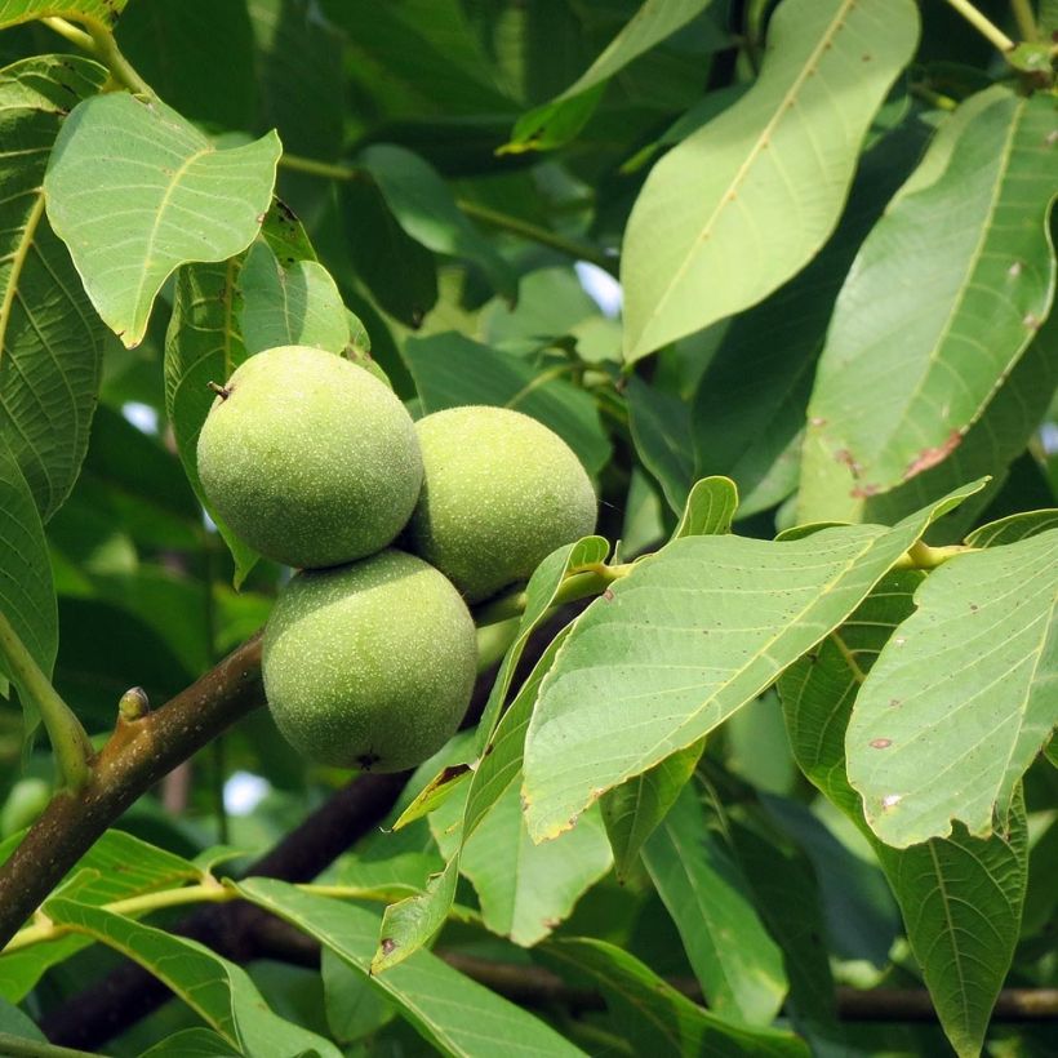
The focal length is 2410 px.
- How much jaw opening does the green walnut fruit at (x=310, y=457) require? Give it in inches.
- 1.7 inches
- Find the depth of the green walnut fruit at (x=310, y=457). Give it in inches.
- 17.7 inches
